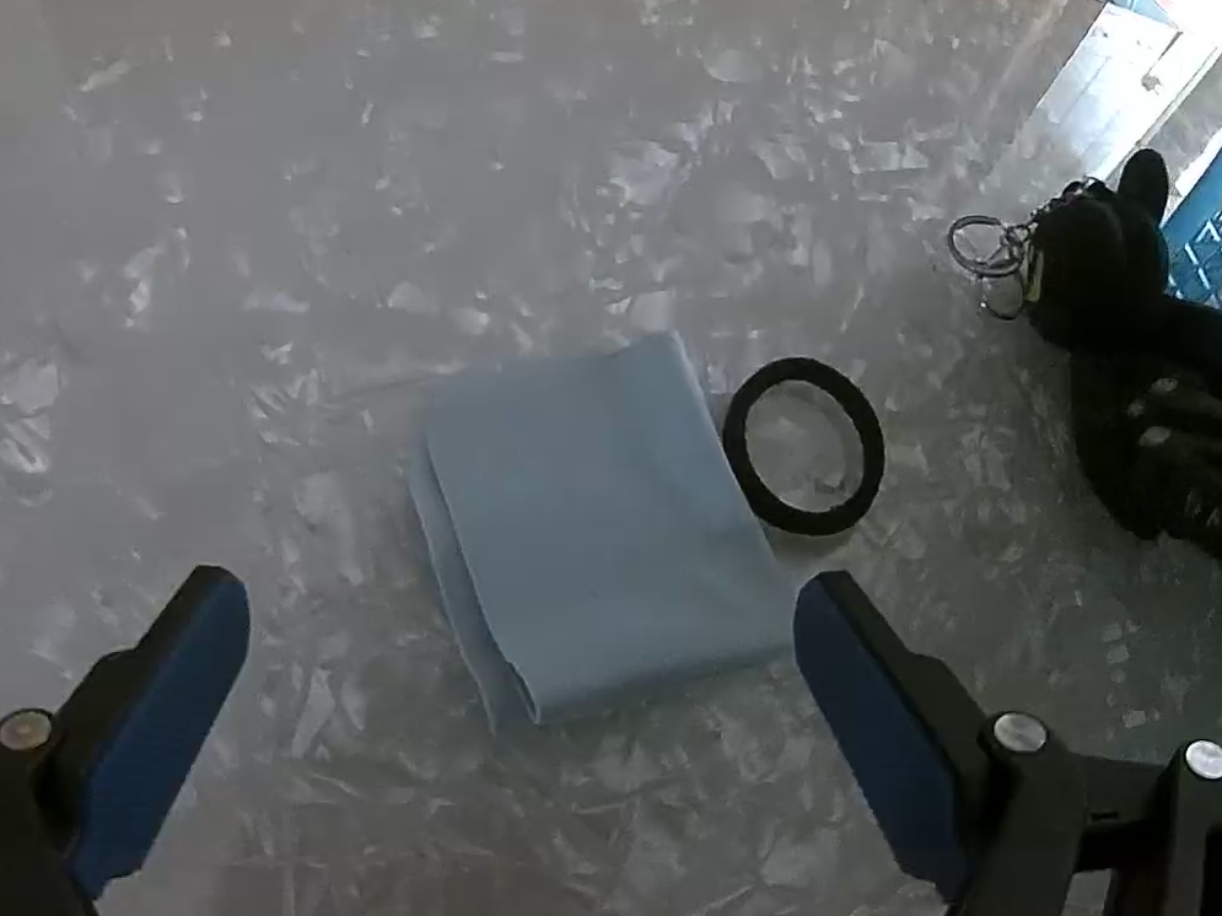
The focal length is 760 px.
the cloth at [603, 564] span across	69 millimeters
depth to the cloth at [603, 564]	155 millimeters
